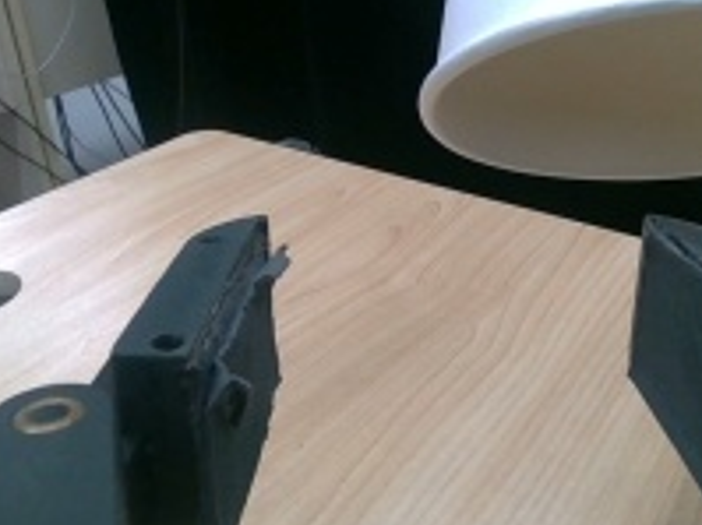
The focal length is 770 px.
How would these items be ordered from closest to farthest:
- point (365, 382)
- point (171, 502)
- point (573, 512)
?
point (171, 502)
point (573, 512)
point (365, 382)

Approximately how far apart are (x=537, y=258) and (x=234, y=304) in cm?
36.2

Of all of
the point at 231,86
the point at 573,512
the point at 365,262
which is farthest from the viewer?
the point at 231,86

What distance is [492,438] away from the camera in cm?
31.2

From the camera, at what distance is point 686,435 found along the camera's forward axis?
0.091 meters

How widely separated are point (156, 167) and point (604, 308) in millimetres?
342

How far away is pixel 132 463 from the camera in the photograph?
0.074 m

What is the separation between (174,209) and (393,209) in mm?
144

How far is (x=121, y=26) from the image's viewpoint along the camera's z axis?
57.80 inches

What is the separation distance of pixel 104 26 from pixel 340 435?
1504 millimetres

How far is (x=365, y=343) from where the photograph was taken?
37.0 cm

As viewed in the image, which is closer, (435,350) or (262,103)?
(435,350)

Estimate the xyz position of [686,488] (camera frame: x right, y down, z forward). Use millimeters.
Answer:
(125, 84, 284)

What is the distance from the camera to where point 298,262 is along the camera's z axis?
0.441m

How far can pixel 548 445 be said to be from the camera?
30.7cm

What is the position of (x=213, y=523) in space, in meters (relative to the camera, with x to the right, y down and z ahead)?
(-0.014, 0.026, 0.078)

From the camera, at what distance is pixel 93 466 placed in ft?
0.204

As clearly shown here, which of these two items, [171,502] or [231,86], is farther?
[231,86]

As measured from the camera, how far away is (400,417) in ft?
1.070

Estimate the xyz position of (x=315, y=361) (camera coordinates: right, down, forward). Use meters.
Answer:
(-0.016, 0.046, 0.362)

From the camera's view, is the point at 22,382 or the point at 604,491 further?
the point at 22,382

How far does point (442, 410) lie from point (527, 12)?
240 mm

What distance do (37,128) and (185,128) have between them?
1.005ft
